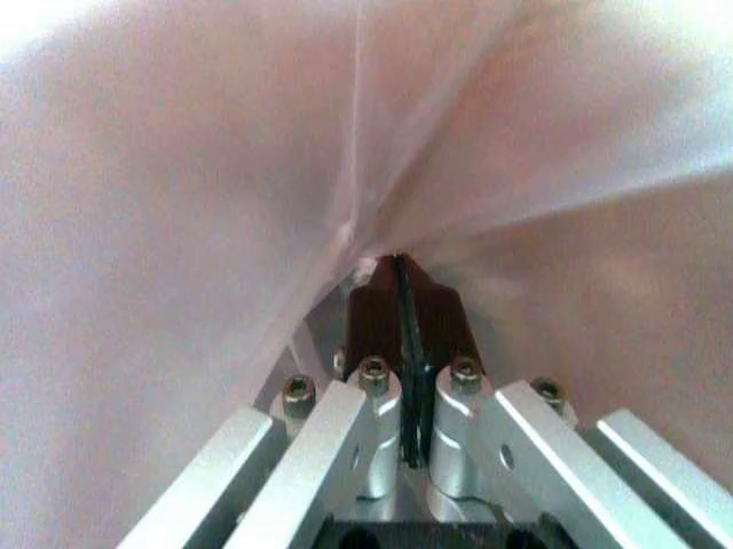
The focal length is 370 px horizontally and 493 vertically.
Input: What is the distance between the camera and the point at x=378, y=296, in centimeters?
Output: 11.6 cm.
